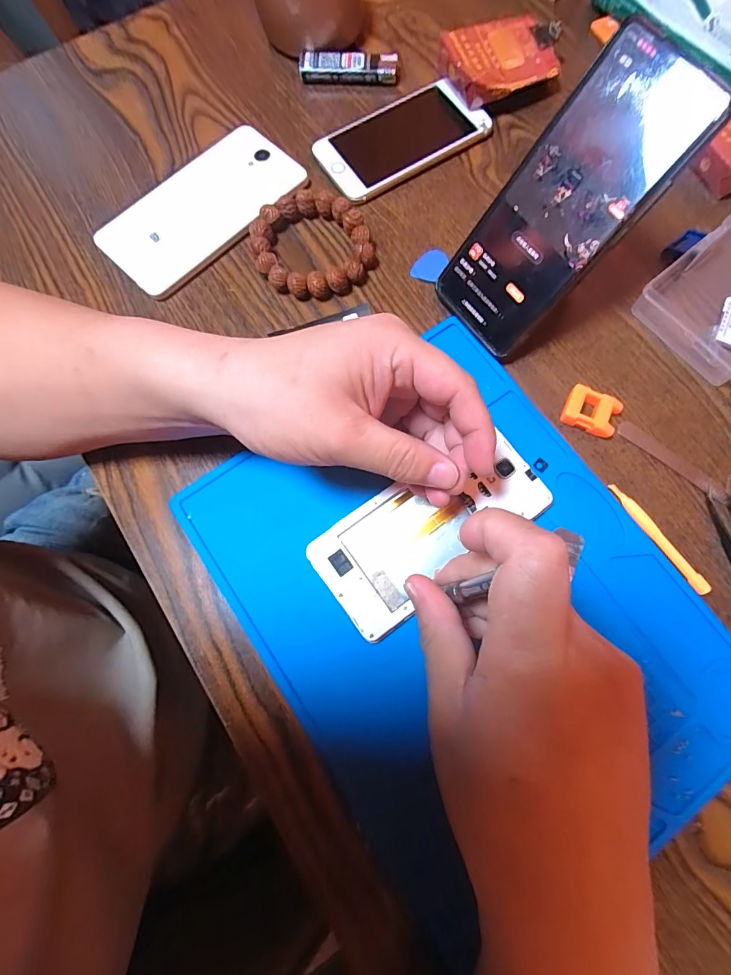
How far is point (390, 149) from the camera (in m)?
0.317
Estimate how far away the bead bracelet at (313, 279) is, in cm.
29.3
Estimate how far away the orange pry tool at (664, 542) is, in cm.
25.2
